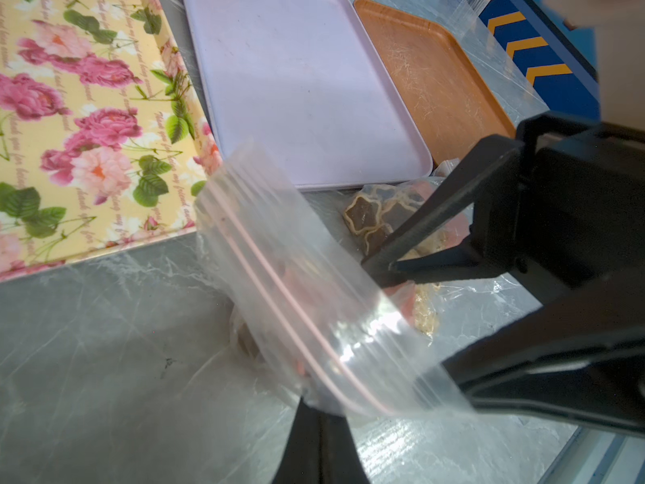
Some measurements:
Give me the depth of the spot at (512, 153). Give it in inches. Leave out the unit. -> 4.4
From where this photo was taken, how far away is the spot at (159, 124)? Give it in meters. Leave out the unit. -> 0.190
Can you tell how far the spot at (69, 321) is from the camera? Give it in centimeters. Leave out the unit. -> 13.2
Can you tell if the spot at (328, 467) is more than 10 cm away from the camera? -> No.
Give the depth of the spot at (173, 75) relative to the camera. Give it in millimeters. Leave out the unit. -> 207
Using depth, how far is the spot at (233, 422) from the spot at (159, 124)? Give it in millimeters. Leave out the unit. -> 187
